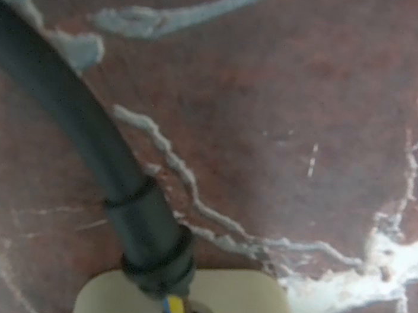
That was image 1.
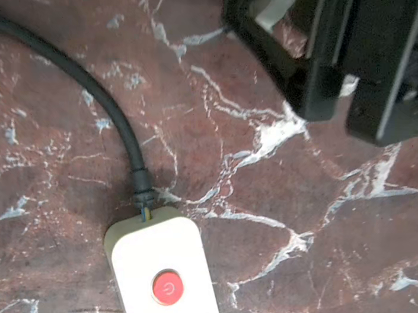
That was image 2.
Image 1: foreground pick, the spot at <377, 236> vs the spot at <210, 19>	the spot at <210, 19>
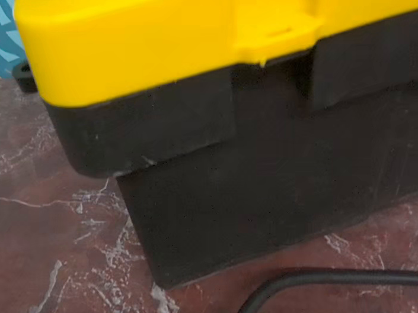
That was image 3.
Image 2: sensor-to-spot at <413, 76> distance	14.3cm
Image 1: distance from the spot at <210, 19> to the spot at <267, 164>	2.8cm
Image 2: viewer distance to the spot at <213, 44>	21.5cm
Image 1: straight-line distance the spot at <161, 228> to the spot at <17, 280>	3.7cm
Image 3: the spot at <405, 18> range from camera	13.8cm
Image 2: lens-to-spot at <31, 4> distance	18.7cm
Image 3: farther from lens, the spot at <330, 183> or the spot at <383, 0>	the spot at <330, 183>
